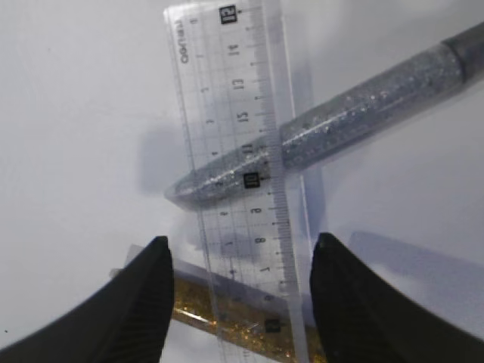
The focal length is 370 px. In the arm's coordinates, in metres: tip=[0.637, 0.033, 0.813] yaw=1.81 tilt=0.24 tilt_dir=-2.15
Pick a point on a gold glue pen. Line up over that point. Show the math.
Gold glue pen: pixel (215, 311)
Spot straight below the gripper: (245, 230)
Offset right in the picture ≈ -0.009 m
Offset up in the picture ≈ -0.027 m
Picture right, in the arm's axes = (cos(yaw), sin(yaw)) = (cos(1.81), sin(1.81)) = (-0.237, 0.972)
Picture up, in the arm's axes = (-sin(yaw), cos(yaw)) = (-0.972, -0.237)
Move = offset right · picture right + offset up · picture up = -0.009 · (-0.237, 0.972) + (-0.027) · (-0.972, -0.237) = (0.028, -0.002) m
Target = tip + move = (0.637, 0.033) + (0.028, -0.002) = (0.665, 0.031) m
Distance to move = √(0.028² + (-0.002)²) = 0.028 m
Lined up before moving (within 0.02 m)? 0.028 ≥ 0.02, so no
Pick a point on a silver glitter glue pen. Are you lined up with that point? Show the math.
Silver glitter glue pen: pixel (355, 110)
Spot straight below the gripper: (245, 230)
Offset right in the picture ≈ 0.034 m
Offset up in the picture ≈ 0.044 m
Picture right, in the arm's axes = (cos(yaw), sin(yaw)) = (cos(1.81), sin(1.81)) = (-0.237, 0.972)
Picture up, in the arm's axes = (-sin(yaw), cos(yaw)) = (-0.972, -0.237)
Move = offset right · picture right + offset up · picture up = 0.034 · (-0.237, 0.972) + 0.044 · (-0.972, -0.237) = (-0.051, 0.023) m
Target = tip + move = (0.637, 0.033) + (-0.051, 0.023) = (0.586, 0.056) m
Distance to move = √((-0.051)² + 0.023²) = 0.056 m
Lined up (within 0.02 m)? 0.056 ≥ 0.02, so no
